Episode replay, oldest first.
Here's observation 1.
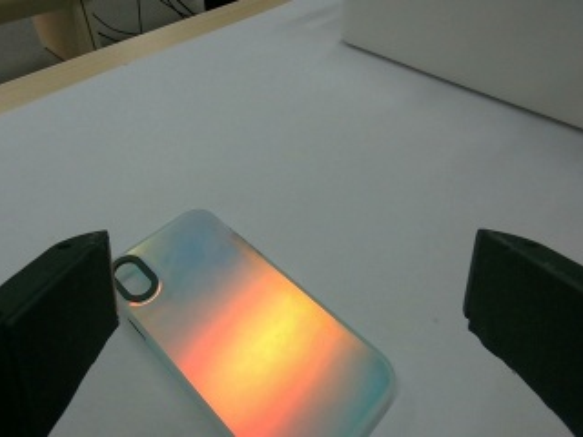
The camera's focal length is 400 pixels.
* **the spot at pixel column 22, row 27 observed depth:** 2001 millimetres
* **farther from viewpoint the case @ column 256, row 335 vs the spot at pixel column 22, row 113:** the spot at pixel column 22, row 113
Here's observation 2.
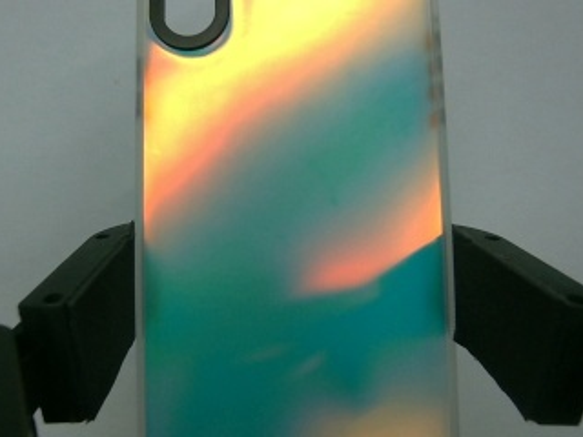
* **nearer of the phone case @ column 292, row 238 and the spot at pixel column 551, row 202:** the phone case @ column 292, row 238
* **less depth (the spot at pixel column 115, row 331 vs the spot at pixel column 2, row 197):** the spot at pixel column 115, row 331
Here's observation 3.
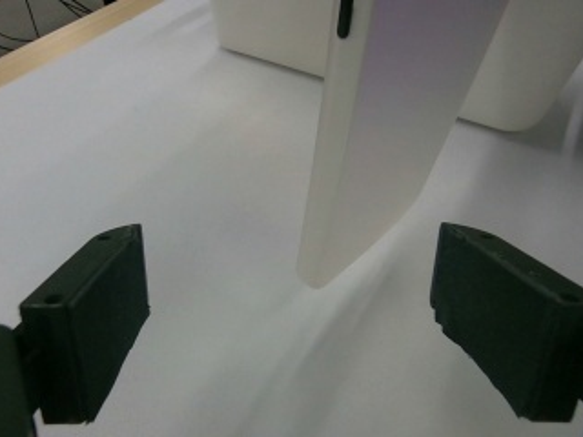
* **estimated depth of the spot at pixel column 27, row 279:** 195 millimetres
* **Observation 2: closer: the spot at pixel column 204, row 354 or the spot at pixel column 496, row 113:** the spot at pixel column 204, row 354
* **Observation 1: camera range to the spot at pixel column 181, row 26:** 498 millimetres
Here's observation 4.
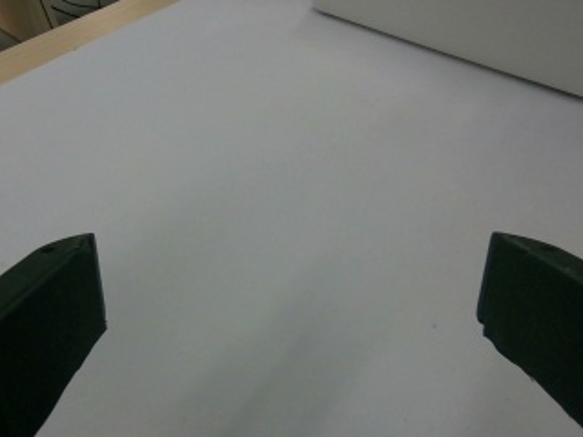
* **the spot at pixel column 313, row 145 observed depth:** 273 millimetres
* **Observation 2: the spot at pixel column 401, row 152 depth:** 84 millimetres
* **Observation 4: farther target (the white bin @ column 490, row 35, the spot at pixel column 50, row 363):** the white bin @ column 490, row 35
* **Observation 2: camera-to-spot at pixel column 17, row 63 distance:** 171 millimetres
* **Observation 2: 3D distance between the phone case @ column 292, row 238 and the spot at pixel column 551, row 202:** 136 millimetres
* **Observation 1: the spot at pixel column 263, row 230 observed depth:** 244 millimetres
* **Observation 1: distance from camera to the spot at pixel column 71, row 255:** 76 millimetres
